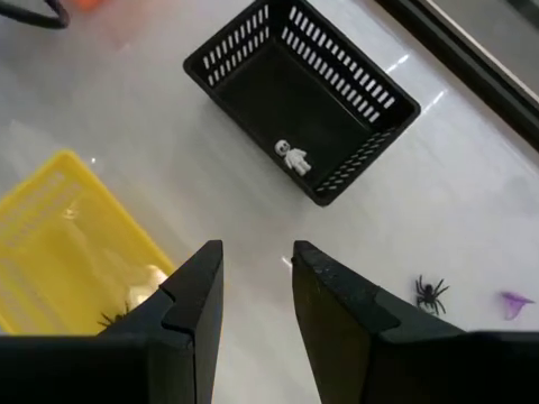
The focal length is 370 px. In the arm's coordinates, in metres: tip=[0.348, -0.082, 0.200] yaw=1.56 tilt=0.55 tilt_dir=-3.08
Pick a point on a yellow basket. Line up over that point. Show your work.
Yellow basket: at (51, 257)
Going straight down, the gripper lands at: (253, 268)
Error right in the image ≈ -0.169 m
Error up in the image ≈ 0.007 m
Image right, in the arm's axes = (cos(yaw), sin(yaw)) = (cos(1.56), sin(1.56)) = (0.011, 1.000)
Image up, in the arm's axes = (-sin(yaw), cos(yaw)) = (-1.000, 0.011)
Move = error right * image right + error up * image up = -0.169 * (0.011, 1.000) + 0.007 * (-1.000, 0.011) = (-0.009, -0.169) m
Goal = tip + move = (0.348, -0.082) + (-0.009, -0.169) = (0.339, -0.251) m
Distance to move = sqrt((-0.009)^2 + (-0.169)^2) = 0.169 m
Lined up before moving (within 0.02 m)? 0.169 >= 0.02, so no
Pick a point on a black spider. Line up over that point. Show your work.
Black spider: at (428, 295)
Going straight down, the gripper lands at: (253, 268)
Error right in the image ≈ 0.148 m
Error up in the image ≈ -0.022 m
Image right, in the arm's axes = (cos(yaw), sin(yaw)) = (cos(1.56), sin(1.56)) = (0.011, 1.000)
Image up, in the arm's axes = (-sin(yaw), cos(yaw)) = (-1.000, 0.011)
Move = error right * image right + error up * image up = 0.148 * (0.011, 1.000) + (-0.022) * (-1.000, 0.011) = (0.024, 0.148) m
Goal = tip + move = (0.348, -0.082) + (0.024, 0.148) = (0.372, 0.066) m
Distance to move = sqrt(0.024^2 + 0.148^2) = 0.150 m
Lined up before moving (within 0.02 m)? 0.150 >= 0.02, so no
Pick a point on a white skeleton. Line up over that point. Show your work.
White skeleton: at (293, 155)
Going straight down, the gripper lands at: (253, 268)
Error right in the image ≈ 0.035 m
Error up in the image ≈ 0.094 m
Image right, in the arm's axes = (cos(yaw), sin(yaw)) = (cos(1.56), sin(1.56)) = (0.011, 1.000)
Image up, in the arm's axes = (-sin(yaw), cos(yaw)) = (-1.000, 0.011)
Move = error right * image right + error up * image up = 0.035 * (0.011, 1.000) + 0.094 * (-1.000, 0.011) = (-0.094, 0.036) m
Goal = tip + move = (0.348, -0.082) + (-0.094, 0.036) = (0.254, -0.046) m
Distance to move = sqrt((-0.094)^2 + 0.036^2) = 0.101 m
Lined up before moving (within 0.02 m)? 0.101 >= 0.02, so no
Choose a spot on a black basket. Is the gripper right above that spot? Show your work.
Black basket: at (298, 85)
Going straight down, the gripper lands at: (253, 268)
Error right in the image ≈ 0.041 m
Error up in the image ≈ 0.163 m
Image right, in the arm's axes = (cos(yaw), sin(yaw)) = (cos(1.56), sin(1.56)) = (0.011, 1.000)
Image up, in the arm's axes = (-sin(yaw), cos(yaw)) = (-1.000, 0.011)
Move = error right * image right + error up * image up = 0.041 * (0.011, 1.000) + 0.163 * (-1.000, 0.011) = (-0.163, 0.043) m
Goal = tip + move = (0.348, -0.082) + (-0.163, 0.043) = (0.185, -0.039) m
Distance to move = sqrt((-0.163)^2 + 0.043^2) = 0.169 m
Lined up (within 0.02 m)? 0.169 >= 0.02, so no
